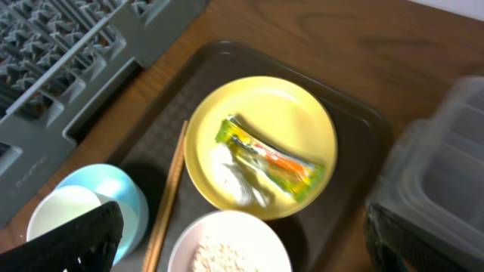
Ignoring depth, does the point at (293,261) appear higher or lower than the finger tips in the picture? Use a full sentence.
The point at (293,261) is lower in the picture.
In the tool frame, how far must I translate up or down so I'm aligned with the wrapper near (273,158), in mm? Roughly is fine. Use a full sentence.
The TCP, moving up or down in gripper coordinates to center on the wrapper near (273,158), needs to go 80 mm down.
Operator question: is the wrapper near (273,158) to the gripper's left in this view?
nope
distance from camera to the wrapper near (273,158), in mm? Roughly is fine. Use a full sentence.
Seen from the camera, the wrapper near (273,158) lies at a depth of 302 mm.
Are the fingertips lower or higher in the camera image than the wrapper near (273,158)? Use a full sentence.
The fingertips are lower in the camera image.
